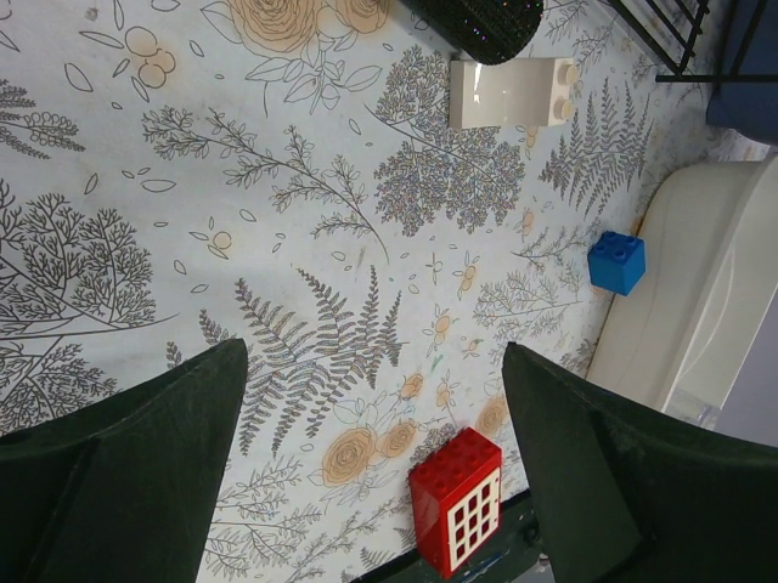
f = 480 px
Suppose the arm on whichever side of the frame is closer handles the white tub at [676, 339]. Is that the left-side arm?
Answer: No
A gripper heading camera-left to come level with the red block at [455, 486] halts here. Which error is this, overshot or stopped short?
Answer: Overshot
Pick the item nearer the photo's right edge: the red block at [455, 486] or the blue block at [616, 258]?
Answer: The blue block
